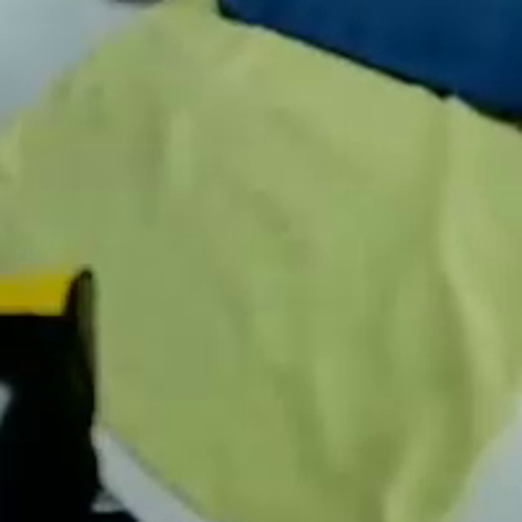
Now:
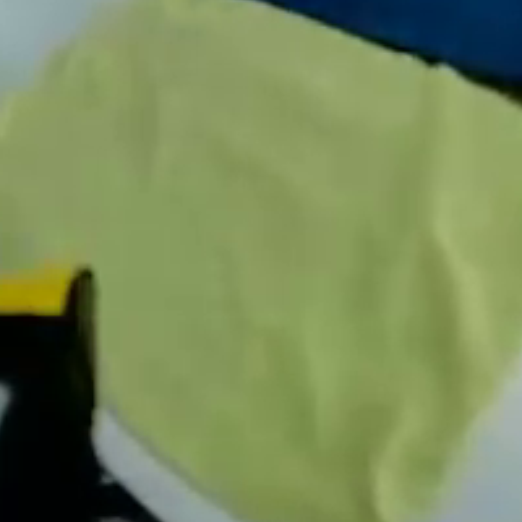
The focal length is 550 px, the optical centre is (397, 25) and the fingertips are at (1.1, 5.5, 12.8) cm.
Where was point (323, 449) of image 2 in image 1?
[332, 475]
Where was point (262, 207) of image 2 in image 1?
[271, 237]
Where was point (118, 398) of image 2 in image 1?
[123, 424]
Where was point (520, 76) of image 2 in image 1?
out of view
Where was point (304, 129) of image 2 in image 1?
[313, 160]
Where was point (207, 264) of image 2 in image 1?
[215, 293]
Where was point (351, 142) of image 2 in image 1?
[360, 173]
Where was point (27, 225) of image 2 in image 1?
[34, 251]
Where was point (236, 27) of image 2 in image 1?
[245, 56]
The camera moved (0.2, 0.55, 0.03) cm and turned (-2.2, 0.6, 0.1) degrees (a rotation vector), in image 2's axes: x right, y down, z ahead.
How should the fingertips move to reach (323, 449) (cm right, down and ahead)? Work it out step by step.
Same point in image 1: (332, 475)
Lens distortion: too large to triangulate
Depth by eye ≈ 15.5 cm
Right of the camera ≈ -2.7 cm
Down from the camera ≈ 15.5 cm
From the fingertips = (right, down, depth) - fingertips = (-2.7, 15.5, 15.5) - (1.1, 5.5, 12.8) = (-3.8, 10.0, 2.7) cm
Between the fingers? no
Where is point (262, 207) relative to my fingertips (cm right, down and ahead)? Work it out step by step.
Same point in image 1: (271, 237)
Lens distortion: too large to triangulate
Depth by eye ≈ 24.8 cm
Right of the camera ≈ -6.5 cm
Down from the camera ≈ 8.8 cm
From the fingertips = (right, down, depth) - fingertips = (-6.5, 8.8, 24.8) - (1.1, 5.5, 12.8) = (-7.6, 3.3, 12.0) cm
Between the fingers? no
